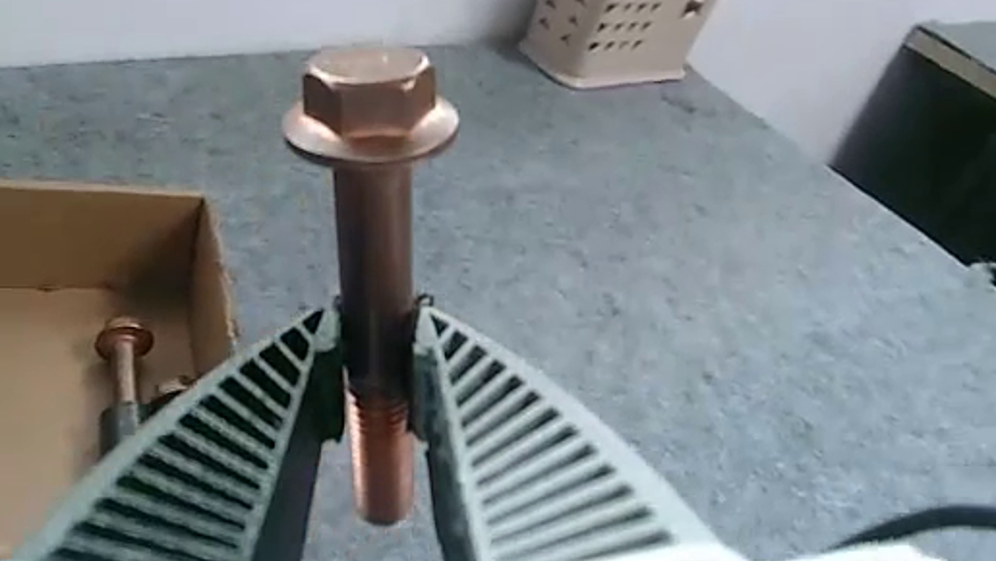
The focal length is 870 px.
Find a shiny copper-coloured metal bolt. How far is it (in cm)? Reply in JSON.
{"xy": [368, 118], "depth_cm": 10.0}
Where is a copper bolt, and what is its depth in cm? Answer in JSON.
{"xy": [124, 341], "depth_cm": 32.7}
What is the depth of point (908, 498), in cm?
38.7
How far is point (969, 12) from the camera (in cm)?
86.1
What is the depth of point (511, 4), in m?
0.61
